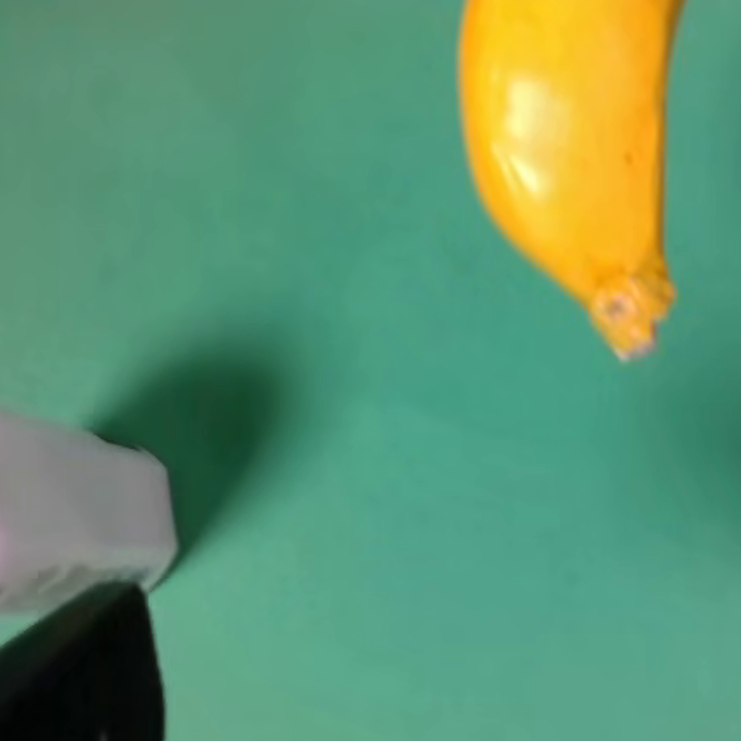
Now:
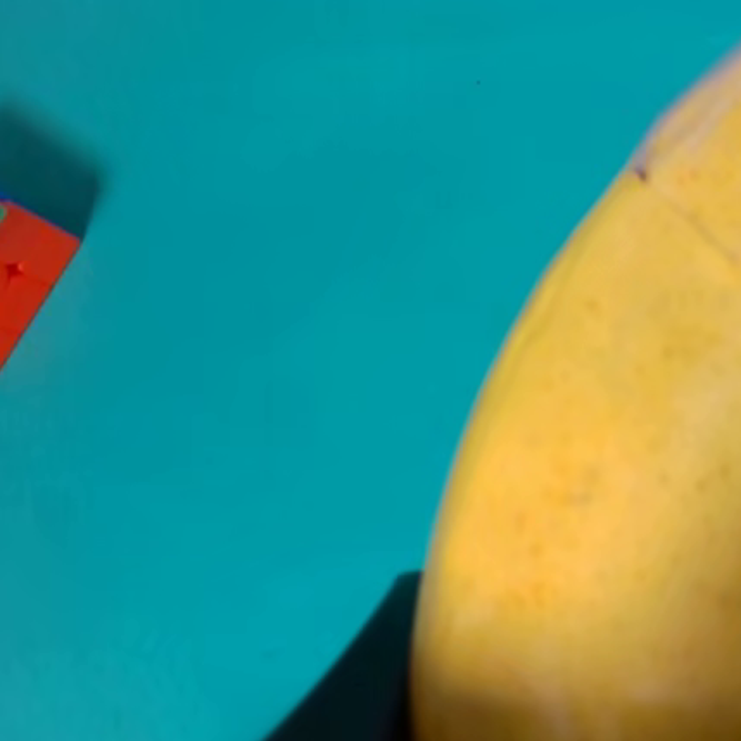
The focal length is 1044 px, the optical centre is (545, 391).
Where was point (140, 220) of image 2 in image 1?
out of view
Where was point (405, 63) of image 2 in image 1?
out of view
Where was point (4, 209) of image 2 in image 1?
out of view
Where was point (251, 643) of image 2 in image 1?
[251, 238]
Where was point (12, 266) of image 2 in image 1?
out of view
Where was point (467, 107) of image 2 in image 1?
out of view
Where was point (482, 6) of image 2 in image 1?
out of view
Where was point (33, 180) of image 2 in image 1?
out of view
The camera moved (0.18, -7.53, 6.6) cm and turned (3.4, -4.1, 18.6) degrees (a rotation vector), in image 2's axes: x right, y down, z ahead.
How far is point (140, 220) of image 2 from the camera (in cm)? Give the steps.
Same point in image 1: out of view, so can't triangulate
Estimated depth ≈ 34.2 cm
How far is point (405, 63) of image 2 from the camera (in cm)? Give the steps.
Same point in image 1: out of view, so can't triangulate
Estimated depth ≈ 33.6 cm
